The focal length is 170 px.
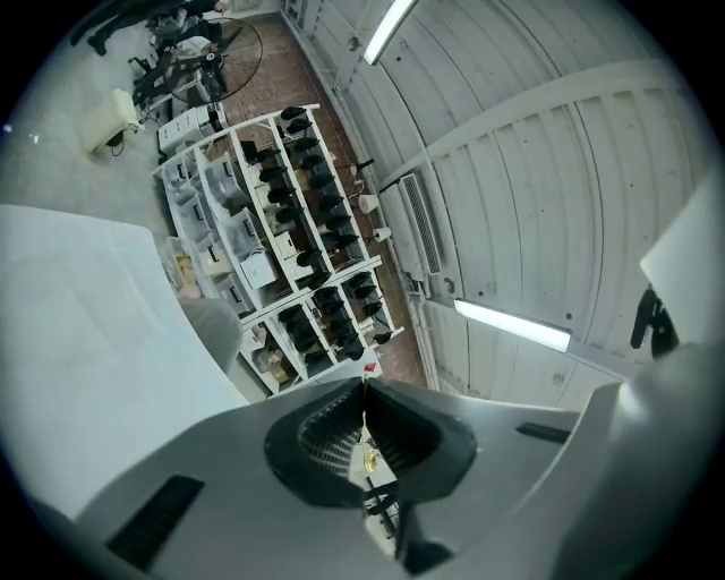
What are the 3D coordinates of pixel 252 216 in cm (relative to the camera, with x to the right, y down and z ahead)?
(-123.6, -86.5, 169.0)

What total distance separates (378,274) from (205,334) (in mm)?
2683

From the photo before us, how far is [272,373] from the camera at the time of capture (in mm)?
2171

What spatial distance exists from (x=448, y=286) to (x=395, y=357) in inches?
83.93

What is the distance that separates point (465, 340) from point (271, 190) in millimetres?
3626

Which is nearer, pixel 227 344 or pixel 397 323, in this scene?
pixel 227 344

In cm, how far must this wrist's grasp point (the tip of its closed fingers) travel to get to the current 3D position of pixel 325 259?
189.4

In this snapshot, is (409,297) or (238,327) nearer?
(238,327)

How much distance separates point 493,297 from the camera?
6.235 feet

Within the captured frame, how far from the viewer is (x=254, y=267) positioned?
66.80 inches

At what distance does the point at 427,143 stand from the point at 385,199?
1032mm

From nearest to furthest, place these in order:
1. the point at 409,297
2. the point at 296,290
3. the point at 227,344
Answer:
the point at 227,344
the point at 296,290
the point at 409,297

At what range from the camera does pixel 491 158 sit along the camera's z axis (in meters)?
1.175

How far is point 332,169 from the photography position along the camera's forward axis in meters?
1.774

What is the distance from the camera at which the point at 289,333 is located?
2.041m

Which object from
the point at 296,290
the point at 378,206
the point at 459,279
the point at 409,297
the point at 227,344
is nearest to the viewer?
the point at 227,344

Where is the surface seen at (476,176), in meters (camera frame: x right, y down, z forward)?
(1.241, -1.242, 1.421)

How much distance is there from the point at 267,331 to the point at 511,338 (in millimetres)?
3330

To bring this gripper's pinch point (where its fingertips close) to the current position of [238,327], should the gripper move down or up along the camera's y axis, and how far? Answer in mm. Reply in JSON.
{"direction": "down", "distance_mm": 121}

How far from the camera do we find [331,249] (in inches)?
80.28

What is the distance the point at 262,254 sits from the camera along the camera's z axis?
1.696 meters

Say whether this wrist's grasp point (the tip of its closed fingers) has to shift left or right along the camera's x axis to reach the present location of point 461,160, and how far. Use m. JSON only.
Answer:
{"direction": "right", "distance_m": 1.119}

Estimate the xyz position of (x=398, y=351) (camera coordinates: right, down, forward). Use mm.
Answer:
(811, 1270, 3499)

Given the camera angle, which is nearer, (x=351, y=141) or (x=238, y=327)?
(x=238, y=327)

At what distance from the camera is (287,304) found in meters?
1.862

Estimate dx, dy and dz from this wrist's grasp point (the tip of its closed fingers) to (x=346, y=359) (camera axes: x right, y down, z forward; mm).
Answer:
(-200, 881, 2167)

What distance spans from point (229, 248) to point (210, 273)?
1.194 ft
